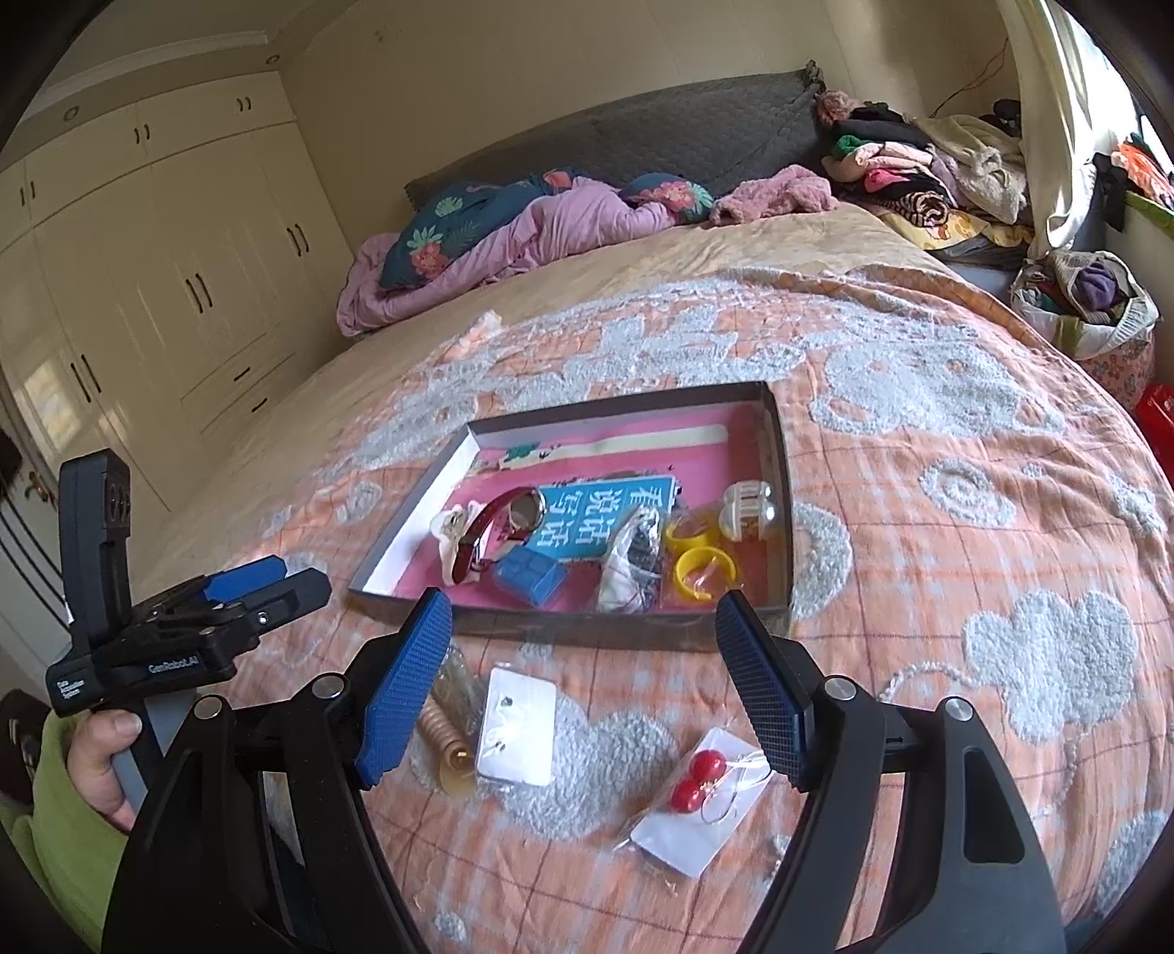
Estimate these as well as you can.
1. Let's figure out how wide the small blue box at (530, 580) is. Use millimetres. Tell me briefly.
Roughly 32 mm.
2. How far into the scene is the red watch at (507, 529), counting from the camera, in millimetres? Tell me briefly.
Somewhere near 362 mm.
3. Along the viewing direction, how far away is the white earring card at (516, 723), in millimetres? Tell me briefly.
Somewhere near 210 mm.
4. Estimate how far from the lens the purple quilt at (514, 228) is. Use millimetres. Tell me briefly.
1391 mm or so.
